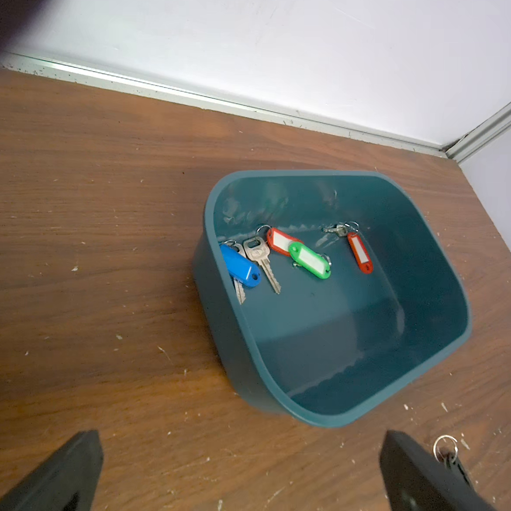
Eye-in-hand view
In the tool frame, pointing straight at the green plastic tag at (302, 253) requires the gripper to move down.
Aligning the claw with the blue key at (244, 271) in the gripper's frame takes 8 mm right and 27 mm down.
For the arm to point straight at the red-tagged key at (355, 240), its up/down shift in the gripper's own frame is 37 mm down.
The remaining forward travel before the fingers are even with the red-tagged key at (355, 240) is 250 mm.
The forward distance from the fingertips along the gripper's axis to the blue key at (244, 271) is 160 mm.
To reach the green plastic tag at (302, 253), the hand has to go right.
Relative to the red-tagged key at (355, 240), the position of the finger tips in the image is lower.
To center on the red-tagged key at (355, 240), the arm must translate right.
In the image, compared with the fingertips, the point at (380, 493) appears lower.
